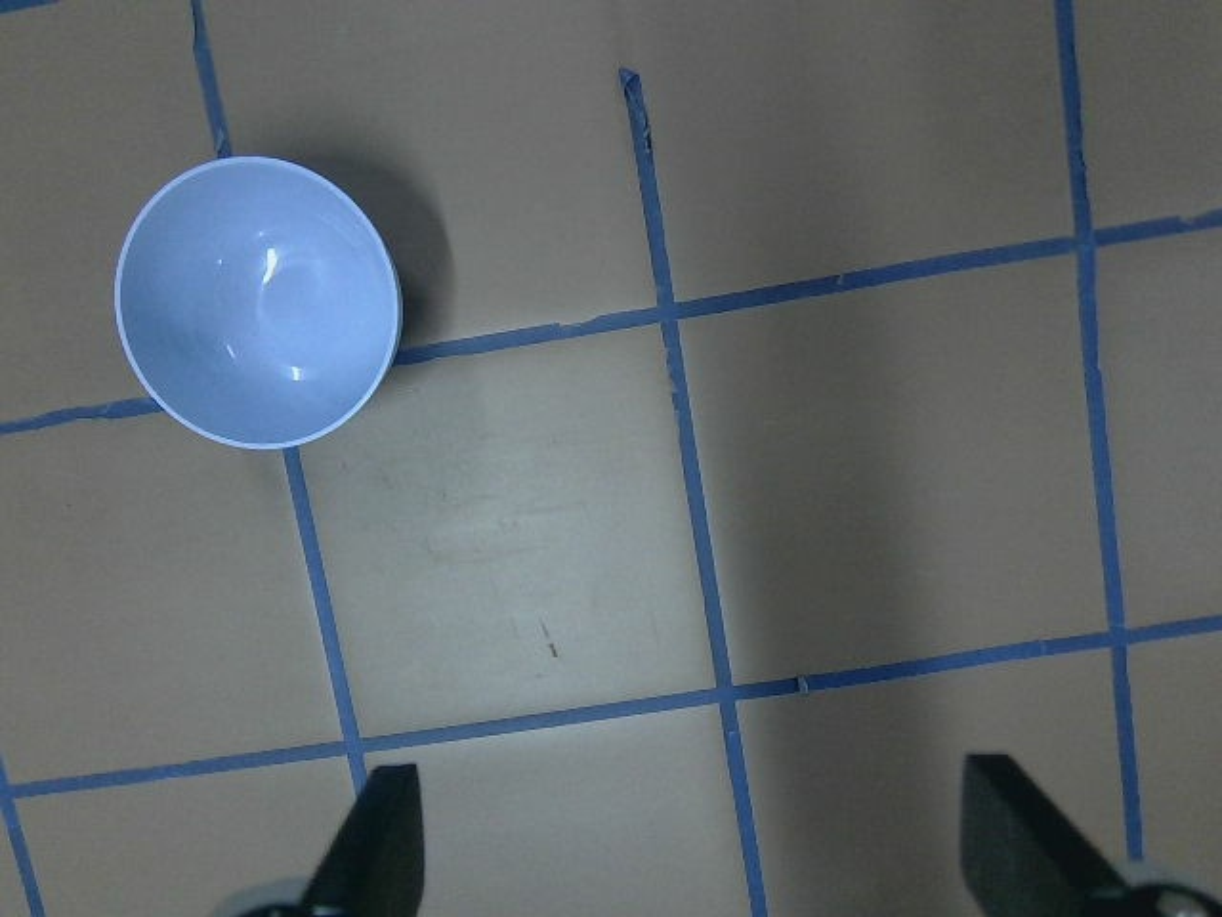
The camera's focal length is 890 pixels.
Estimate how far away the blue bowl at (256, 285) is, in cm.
47.2
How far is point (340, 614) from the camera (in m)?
0.556
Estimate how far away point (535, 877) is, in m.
0.577
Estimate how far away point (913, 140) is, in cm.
50.1
